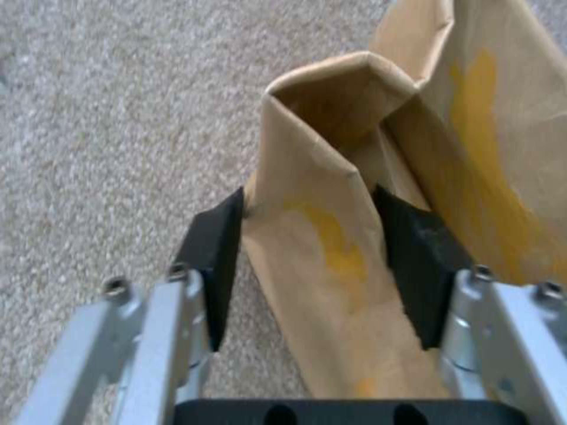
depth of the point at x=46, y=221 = 5.5 inches.
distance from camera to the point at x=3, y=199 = 5.5 inches.
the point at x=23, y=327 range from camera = 5.2 inches.
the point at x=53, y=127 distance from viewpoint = 5.8 inches.
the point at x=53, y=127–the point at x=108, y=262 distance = 2.4 inches.
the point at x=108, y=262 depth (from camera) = 5.6 inches.
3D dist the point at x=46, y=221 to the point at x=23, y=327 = 1.5 inches.
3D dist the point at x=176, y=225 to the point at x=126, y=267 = 1.1 inches.
